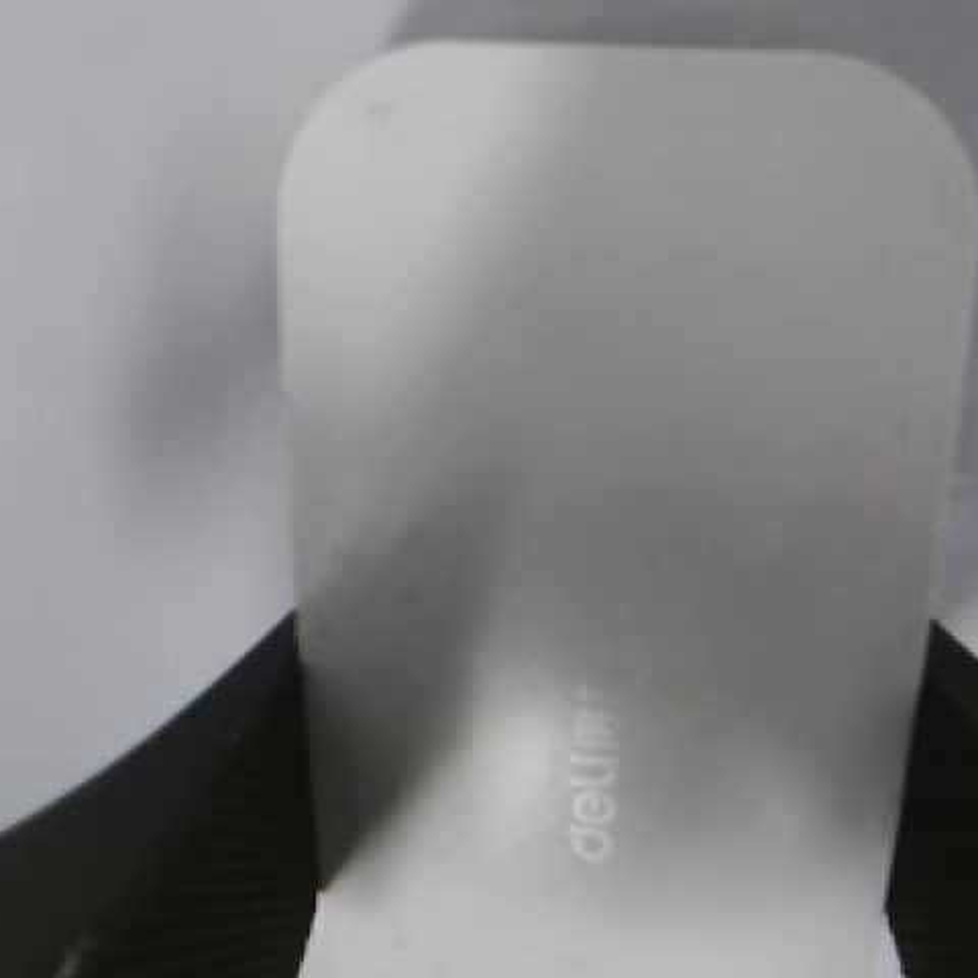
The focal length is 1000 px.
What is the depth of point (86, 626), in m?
0.138
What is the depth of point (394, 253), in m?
0.088
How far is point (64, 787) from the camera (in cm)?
15.0
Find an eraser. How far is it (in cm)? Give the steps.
Pixel: (624, 469)
Edge pixels: (292, 510), (944, 510)
Apparent span = 944 - 292 = 652 px
Actual span ≈ 6.0 cm
Depth = focal length × actual span / apparent span = 1000 × 6.0 / 652 = 9.2 cm
